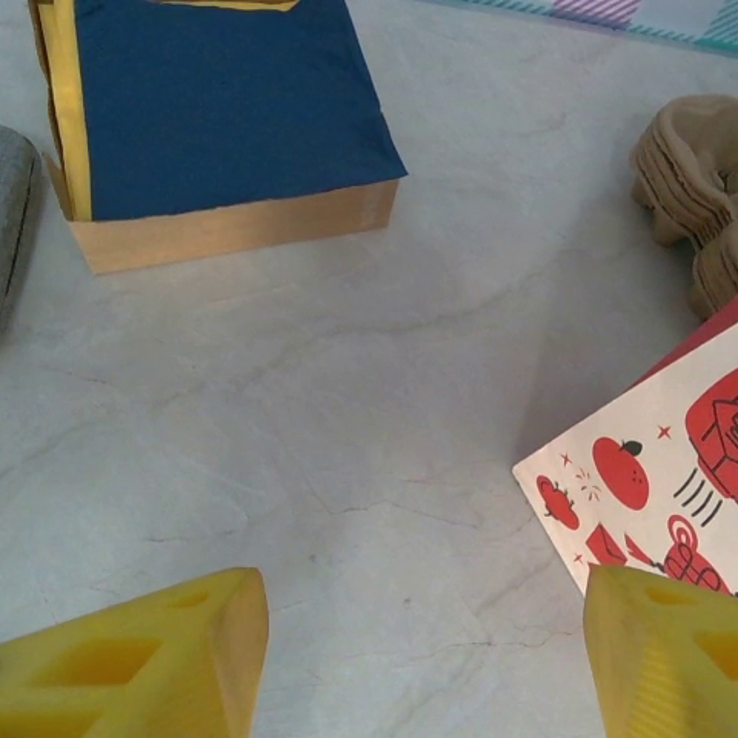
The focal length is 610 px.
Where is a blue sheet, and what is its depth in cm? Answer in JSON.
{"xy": [216, 106], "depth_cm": 42.1}
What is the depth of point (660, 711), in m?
0.067
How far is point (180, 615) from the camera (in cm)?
7.4
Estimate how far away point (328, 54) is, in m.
0.452
